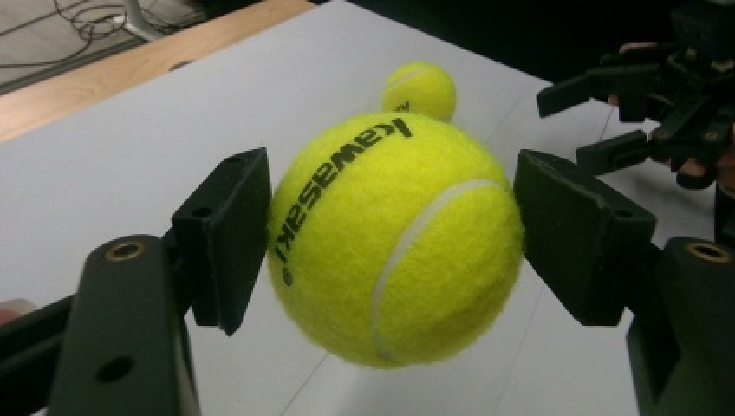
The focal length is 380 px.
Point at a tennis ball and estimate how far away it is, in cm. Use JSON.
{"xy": [396, 229], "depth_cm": 6.5}
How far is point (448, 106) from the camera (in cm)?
31.2
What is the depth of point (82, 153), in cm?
29.0
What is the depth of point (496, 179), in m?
0.076
